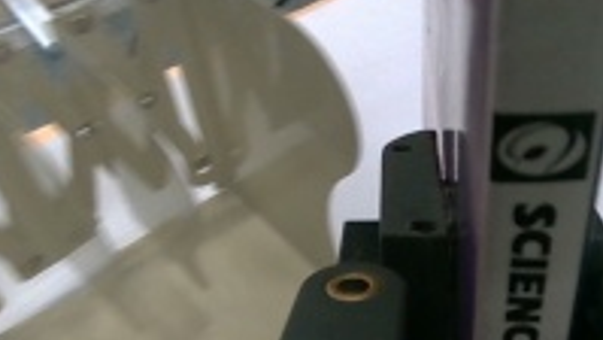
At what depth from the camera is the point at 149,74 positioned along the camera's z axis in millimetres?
364

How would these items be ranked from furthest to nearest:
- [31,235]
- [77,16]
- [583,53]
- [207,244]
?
[207,244], [31,235], [77,16], [583,53]

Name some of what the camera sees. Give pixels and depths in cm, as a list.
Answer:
- slotted rack (25, 232): 36.7 cm

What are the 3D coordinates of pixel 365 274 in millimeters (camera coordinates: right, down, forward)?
(8, 13, 80)

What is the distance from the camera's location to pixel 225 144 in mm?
403

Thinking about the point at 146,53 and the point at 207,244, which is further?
the point at 207,244

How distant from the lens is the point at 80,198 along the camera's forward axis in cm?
37.6

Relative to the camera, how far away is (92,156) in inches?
14.50

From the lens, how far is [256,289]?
0.385 meters

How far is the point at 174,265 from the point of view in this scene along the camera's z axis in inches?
15.84

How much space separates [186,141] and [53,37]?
0.097 m

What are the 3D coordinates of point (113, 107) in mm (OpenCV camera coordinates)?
(-93, -31, 361)

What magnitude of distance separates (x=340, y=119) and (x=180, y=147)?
0.498 feet

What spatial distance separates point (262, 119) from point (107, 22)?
0.278 feet

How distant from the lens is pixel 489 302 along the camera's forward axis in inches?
2.39

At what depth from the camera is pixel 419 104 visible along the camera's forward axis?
486 mm

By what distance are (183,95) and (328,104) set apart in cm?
14.6

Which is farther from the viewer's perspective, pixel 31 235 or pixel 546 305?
pixel 31 235
